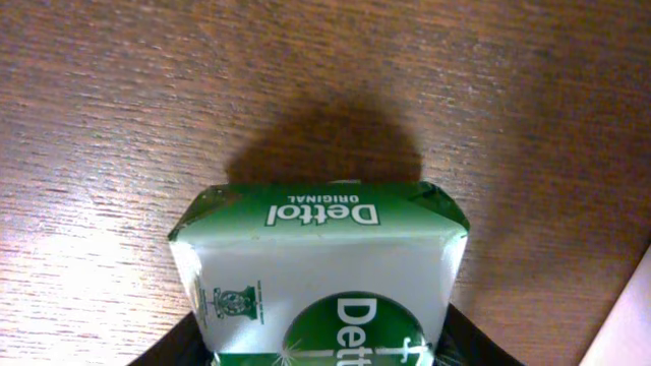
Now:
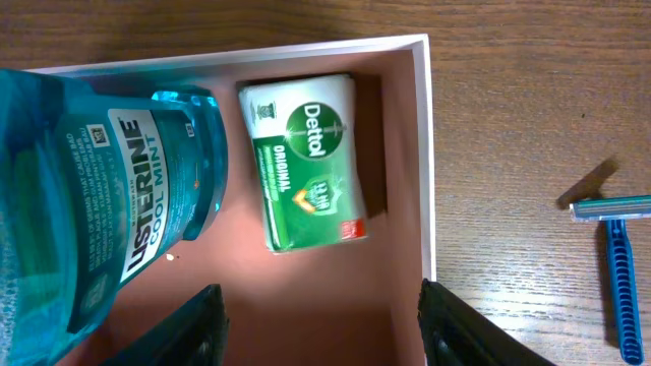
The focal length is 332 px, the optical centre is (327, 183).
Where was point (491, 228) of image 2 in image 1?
out of view
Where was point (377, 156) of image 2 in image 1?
out of view
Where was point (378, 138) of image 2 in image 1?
out of view
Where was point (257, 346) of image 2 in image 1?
out of view
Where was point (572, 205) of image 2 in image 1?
out of view
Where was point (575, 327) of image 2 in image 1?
out of view
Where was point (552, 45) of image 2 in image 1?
out of view
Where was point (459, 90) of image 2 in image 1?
out of view
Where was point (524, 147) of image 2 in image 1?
out of view
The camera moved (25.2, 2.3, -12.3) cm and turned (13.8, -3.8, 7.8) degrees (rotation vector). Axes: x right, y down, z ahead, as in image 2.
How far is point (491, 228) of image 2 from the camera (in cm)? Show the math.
Same point in image 1: out of view, so can't triangulate
Depth by eye ≈ 20.5 cm
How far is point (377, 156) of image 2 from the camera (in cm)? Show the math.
Same point in image 1: out of view, so can't triangulate
Depth by eye ≈ 19.5 cm
